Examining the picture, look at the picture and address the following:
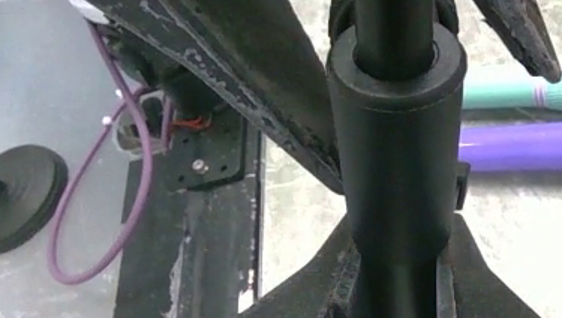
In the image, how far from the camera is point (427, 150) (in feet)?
0.294

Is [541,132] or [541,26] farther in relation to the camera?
[541,132]

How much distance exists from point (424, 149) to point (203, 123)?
53.5 cm

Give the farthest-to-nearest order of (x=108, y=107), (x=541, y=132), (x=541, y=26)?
1. (x=108, y=107)
2. (x=541, y=132)
3. (x=541, y=26)

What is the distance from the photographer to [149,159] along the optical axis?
0.561 meters

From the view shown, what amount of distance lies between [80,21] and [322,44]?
1.035ft

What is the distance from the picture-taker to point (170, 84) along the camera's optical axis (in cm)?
58.3

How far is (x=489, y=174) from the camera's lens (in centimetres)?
47.8

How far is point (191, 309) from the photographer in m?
0.531

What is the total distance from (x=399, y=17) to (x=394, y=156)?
0.021m

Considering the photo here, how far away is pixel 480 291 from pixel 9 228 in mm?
612

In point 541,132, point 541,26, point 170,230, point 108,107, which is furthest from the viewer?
point 108,107

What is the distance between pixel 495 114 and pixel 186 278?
0.278m

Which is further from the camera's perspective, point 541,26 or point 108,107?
point 108,107

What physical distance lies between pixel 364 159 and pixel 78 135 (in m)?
0.636

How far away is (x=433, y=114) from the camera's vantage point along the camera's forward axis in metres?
0.085

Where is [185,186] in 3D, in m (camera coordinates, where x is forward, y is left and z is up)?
(0.593, 0.078, -0.024)

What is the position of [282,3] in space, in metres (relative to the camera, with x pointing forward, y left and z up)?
(0.154, -0.001, 0.036)

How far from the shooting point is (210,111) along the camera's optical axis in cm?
61.4

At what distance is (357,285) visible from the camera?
0.102 m

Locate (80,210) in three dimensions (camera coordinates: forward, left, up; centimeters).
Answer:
(63.8, 17.3, -4.6)

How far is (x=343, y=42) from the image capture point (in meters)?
0.088
